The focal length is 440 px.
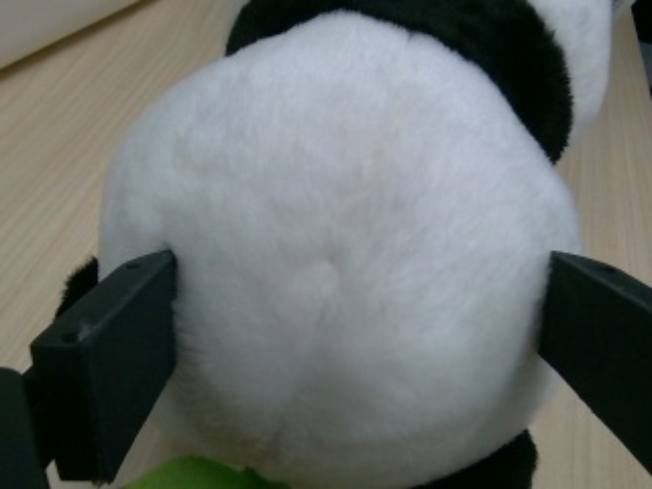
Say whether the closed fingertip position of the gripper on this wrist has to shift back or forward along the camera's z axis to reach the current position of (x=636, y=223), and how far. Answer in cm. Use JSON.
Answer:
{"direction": "forward", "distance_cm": 10.8}

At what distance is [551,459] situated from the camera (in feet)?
0.523

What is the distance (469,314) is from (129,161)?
0.246ft

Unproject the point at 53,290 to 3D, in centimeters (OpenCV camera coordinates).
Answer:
(-11.6, 1.9, 18.6)

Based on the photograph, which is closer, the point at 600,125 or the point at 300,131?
the point at 300,131

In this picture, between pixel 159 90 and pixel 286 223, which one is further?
pixel 159 90

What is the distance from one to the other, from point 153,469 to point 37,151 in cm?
17.5

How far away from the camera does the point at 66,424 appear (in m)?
0.060

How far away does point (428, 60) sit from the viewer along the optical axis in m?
0.087

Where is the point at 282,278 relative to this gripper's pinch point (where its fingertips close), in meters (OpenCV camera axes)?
(-0.016, -0.002, -0.035)

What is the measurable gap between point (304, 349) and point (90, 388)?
34mm

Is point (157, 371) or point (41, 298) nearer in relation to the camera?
point (157, 371)

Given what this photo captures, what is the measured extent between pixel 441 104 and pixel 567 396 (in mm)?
142

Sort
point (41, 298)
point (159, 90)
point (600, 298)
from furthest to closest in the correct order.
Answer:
point (159, 90) → point (41, 298) → point (600, 298)

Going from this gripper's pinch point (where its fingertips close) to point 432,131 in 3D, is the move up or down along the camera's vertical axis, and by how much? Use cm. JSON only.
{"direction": "up", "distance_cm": 2.8}

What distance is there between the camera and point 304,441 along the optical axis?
84 mm

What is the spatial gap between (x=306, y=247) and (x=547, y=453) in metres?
0.140

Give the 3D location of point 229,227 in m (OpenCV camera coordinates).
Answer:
(-0.018, -0.003, 0.080)

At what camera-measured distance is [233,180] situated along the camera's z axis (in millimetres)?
81

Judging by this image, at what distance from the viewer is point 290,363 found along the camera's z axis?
0.080 meters

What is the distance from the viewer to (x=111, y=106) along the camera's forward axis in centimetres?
24.9

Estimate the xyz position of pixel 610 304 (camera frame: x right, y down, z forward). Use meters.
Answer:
(0.045, 0.009, 0.070)

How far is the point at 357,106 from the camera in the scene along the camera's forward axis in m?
0.081

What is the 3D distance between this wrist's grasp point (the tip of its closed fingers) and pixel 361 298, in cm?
3.8

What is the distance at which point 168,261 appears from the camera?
0.082 metres

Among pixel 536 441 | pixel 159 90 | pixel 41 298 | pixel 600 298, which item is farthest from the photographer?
pixel 159 90

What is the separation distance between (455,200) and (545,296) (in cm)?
2.7
